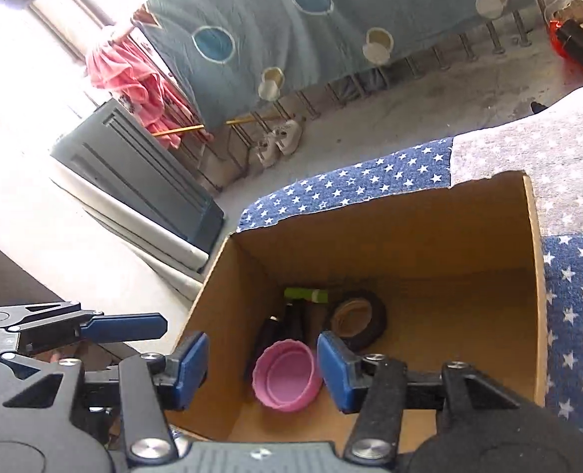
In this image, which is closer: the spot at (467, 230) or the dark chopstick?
The camera can't see the dark chopstick from here.
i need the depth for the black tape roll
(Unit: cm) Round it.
41 cm
